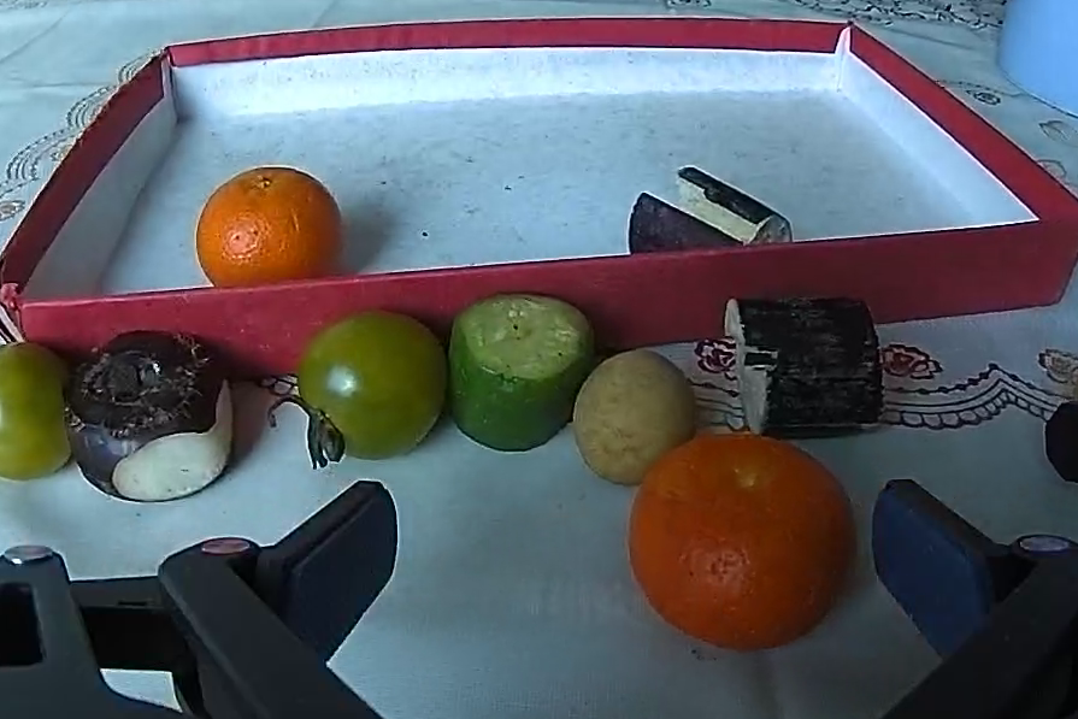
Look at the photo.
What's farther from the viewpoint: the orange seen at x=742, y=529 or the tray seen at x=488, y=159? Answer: tray
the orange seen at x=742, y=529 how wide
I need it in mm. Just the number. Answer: 42
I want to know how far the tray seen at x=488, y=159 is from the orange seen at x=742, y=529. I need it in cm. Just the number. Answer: 21.6
